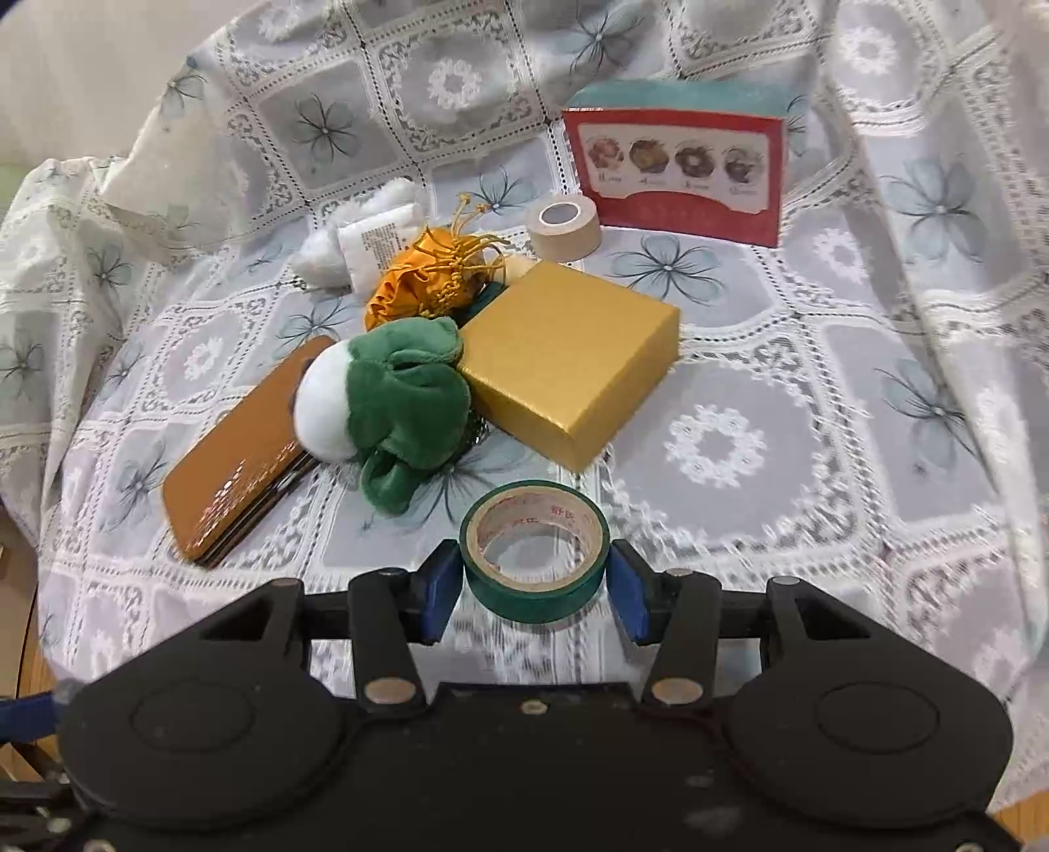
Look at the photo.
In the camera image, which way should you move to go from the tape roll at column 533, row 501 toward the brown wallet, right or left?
left
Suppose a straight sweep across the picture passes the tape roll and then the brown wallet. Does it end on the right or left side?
left
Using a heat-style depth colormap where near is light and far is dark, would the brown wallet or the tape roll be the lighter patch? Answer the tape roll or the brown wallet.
the tape roll
